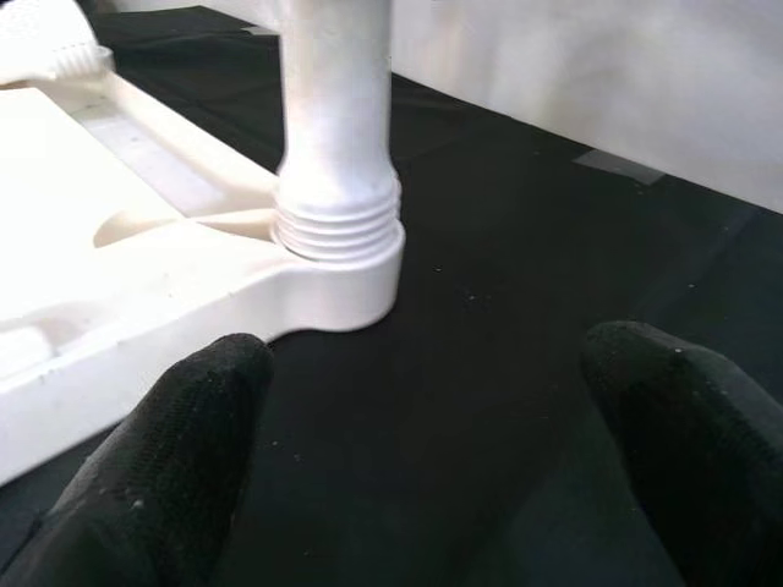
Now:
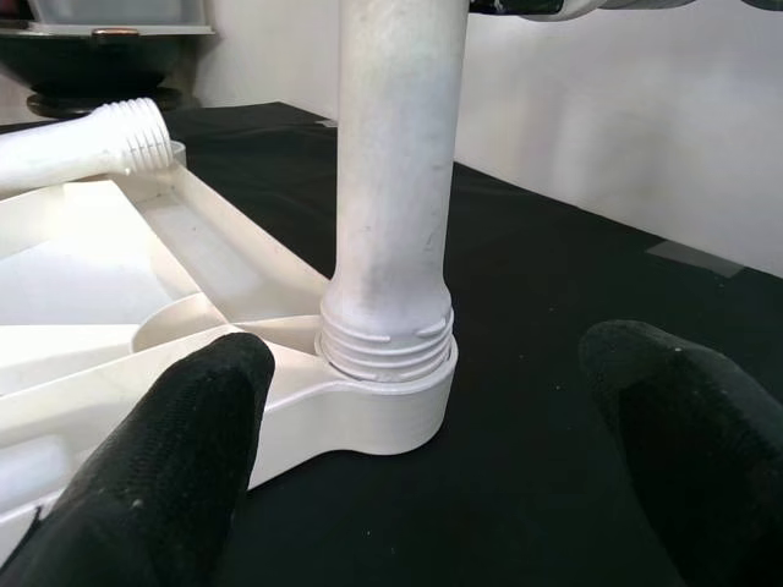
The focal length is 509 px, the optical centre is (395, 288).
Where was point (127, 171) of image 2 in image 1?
[53, 77]
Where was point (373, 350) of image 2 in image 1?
[328, 231]
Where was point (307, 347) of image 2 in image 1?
[263, 236]
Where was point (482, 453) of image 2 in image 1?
[429, 326]
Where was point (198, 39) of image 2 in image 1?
out of view
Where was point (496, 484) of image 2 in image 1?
[441, 350]
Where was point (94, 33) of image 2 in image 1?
out of view
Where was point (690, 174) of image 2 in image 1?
[615, 82]
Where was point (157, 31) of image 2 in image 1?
out of view
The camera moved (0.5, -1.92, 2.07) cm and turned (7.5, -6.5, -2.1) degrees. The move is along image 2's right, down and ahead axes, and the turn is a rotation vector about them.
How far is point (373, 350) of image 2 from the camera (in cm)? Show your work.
Match in image 1: (328, 231)
Lens distortion: small
Corrected for the turn = (328, 231) rotated by (-7.5, 6.5, 2.1) degrees = (387, 297)
Shift in y = 297 - 350 = -53 px
Pixels from centre = 297 - 288 = 9 px
Depth = (focal length * move down - pixels from centre * move ahead) / shift = (509 * (-1.92) - 9 * 2.07) / (-53) = (-977.28 - 18.63) / (-53) = -995.91 / (-53) = 18.8 cm
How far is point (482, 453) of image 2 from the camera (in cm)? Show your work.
Match in image 1: (429, 326)
Lens distortion: small
Corrected for the turn = (429, 326) rotated by (-7.5, 6.5, 2.1) degrees = (486, 398)
Shift in y = 398 - 453 = -55 px
Pixels from centre = 398 - 288 = 110 px
Depth = (focal length * move down - pixels from centre * move ahead) / shift = (509 * (-1.92) - 110 * 2.07) / (-55) = (-977.28 - 227.7) / (-55) = -1204.98 / (-55) = 21.9 cm
